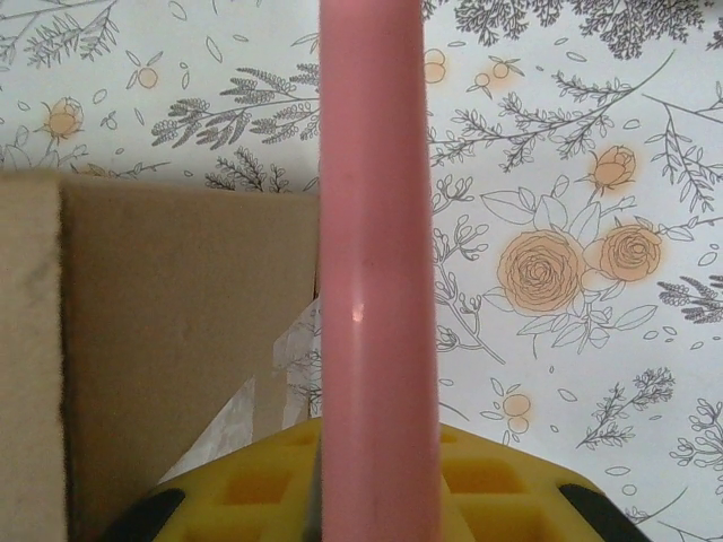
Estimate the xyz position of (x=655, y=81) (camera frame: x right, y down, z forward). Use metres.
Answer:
(0.129, -0.084, 0.193)

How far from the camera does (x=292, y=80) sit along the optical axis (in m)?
0.20

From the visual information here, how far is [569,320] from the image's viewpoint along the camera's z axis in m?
0.21

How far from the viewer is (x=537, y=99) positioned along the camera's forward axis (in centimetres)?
19.8

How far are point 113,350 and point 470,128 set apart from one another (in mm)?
180

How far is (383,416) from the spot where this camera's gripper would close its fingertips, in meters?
0.05

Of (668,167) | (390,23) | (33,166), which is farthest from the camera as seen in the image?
(33,166)

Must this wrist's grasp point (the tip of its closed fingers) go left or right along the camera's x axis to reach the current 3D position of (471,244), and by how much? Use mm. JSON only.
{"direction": "right", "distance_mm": 49}

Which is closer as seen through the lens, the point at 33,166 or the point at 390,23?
the point at 390,23

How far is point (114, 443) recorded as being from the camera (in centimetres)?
6.1

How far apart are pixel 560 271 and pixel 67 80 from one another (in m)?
0.25

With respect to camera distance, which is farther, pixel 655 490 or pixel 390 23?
pixel 655 490

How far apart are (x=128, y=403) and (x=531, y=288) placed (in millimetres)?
182

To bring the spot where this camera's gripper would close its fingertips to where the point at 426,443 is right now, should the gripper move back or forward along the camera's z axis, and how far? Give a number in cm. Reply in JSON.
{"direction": "back", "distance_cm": 4.2}

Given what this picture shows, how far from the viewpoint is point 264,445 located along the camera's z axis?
0.253ft

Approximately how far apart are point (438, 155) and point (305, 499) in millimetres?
171

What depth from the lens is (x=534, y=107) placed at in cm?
19.8

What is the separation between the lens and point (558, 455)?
0.21 meters

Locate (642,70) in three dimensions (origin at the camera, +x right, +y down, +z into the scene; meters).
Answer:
(0.123, -0.089, 0.193)

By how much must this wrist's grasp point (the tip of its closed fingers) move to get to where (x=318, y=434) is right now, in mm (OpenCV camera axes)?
(-10, -5, -12)

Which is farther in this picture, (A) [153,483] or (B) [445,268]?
(B) [445,268]

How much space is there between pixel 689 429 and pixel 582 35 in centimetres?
19.0

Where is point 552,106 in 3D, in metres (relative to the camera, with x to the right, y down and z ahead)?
(0.085, -0.074, 0.197)

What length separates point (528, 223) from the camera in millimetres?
203

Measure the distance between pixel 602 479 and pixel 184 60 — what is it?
0.936 feet

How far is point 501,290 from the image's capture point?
0.21 m

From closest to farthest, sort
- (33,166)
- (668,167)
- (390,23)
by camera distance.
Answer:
(390,23)
(668,167)
(33,166)
